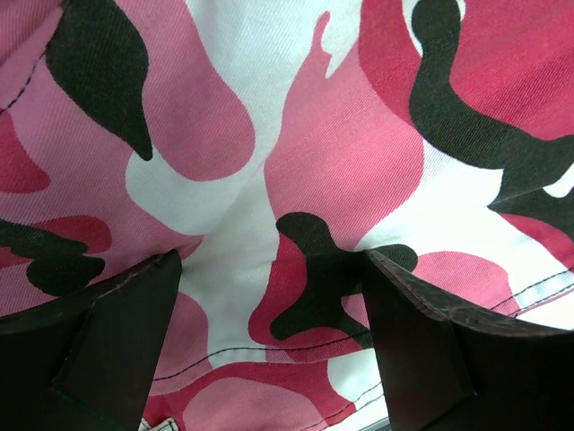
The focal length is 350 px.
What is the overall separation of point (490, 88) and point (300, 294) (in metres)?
0.10

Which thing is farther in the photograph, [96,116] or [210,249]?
[210,249]

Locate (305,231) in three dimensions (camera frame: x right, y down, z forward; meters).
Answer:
(0.010, 0.005, 0.134)

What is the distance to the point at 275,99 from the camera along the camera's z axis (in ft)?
0.35

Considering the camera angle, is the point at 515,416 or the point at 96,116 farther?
the point at 96,116

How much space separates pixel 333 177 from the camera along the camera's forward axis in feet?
0.41

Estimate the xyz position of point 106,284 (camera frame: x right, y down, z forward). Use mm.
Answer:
(-51, 19, 103)

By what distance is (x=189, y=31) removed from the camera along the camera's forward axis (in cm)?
9.4

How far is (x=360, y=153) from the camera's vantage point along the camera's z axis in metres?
0.12

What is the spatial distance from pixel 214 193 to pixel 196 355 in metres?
0.08

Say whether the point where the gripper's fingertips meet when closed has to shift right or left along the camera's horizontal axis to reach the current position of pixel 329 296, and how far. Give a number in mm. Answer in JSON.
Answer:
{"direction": "right", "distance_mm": 27}

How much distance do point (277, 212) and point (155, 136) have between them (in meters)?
0.05

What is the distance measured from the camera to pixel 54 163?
103mm

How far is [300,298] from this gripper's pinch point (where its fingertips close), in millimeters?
22

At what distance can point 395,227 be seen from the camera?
5.57 inches

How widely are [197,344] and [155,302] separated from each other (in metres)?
0.04

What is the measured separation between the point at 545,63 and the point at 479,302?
0.11 meters

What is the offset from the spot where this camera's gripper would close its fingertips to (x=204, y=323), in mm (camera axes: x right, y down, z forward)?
(-27, 28, 1)

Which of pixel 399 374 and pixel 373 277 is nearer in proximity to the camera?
pixel 399 374

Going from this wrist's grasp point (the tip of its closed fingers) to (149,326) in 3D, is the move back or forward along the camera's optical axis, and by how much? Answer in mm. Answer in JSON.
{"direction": "back", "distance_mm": 31}

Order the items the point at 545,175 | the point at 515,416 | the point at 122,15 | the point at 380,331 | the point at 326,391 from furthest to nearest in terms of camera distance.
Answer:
1. the point at 326,391
2. the point at 545,175
3. the point at 380,331
4. the point at 122,15
5. the point at 515,416

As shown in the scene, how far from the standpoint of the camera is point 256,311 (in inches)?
5.94

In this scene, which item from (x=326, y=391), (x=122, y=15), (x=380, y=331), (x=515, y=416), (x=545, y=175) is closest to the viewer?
(x=515, y=416)

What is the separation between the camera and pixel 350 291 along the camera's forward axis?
156 millimetres

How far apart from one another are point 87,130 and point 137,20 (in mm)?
34

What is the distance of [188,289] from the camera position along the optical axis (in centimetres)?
14.2

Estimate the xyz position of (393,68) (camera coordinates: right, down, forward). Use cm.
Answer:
(3.6, -4.7, 11.0)
